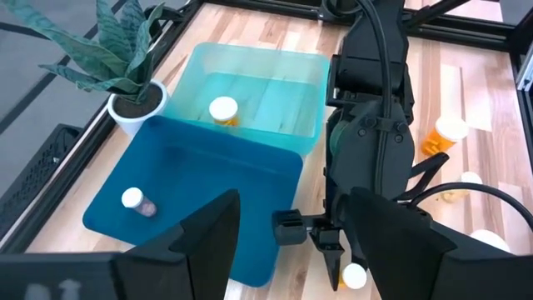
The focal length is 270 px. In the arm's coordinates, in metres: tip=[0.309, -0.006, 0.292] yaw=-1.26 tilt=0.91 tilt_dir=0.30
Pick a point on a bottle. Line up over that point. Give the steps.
Bottle: pixel (136, 201)
Where the gripper would land: (275, 286)
Error right in the image ≈ -0.190 m
Error up in the image ≈ 0.097 m
Image right, in the arm's axes = (cos(yaw), sin(yaw)) = (cos(-1.26), sin(-1.26)) = (0.306, -0.952)
Image up, in the arm's axes = (-sin(yaw), cos(yaw)) = (0.952, 0.306)
Move = error right × image right + error up × image up = -0.190 × (0.306, -0.952) + 0.097 × (0.952, 0.306) = (0.034, 0.211) m
New position = tip + move = (0.309, -0.006) + (0.034, 0.211) = (0.343, 0.205) m
Length of the move = √(0.034² + 0.211²) = 0.214 m
Lined up to begin with (within 0.02 m)? 0.214 ≥ 0.02, so no
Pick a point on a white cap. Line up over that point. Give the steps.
White cap: pixel (222, 107)
Where the gripper would land: (275, 286)
Error right in the image ≈ -0.085 m
Error up in the image ≈ 0.258 m
Image right, in the arm's axes = (cos(yaw), sin(yaw)) = (cos(-1.26), sin(-1.26)) = (0.306, -0.952)
Image up, in the arm's axes = (-sin(yaw), cos(yaw)) = (0.952, 0.306)
Move = error right × image right + error up × image up = -0.085 × (0.306, -0.952) + 0.258 × (0.952, 0.306) = (0.220, 0.160) m
New position = tip + move = (0.309, -0.006) + (0.220, 0.160) = (0.529, 0.154) m
Length of the move = √(0.220² + 0.160²) = 0.272 m
Lined up to begin with (within 0.02 m)? 0.272 ≥ 0.02, so no
